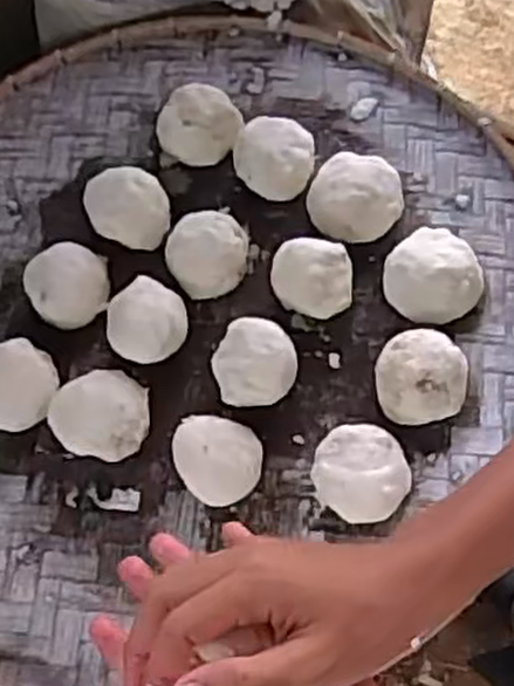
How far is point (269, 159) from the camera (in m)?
0.84
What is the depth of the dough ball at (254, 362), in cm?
79.7
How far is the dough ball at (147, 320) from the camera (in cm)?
81.3
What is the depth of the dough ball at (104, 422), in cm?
80.0
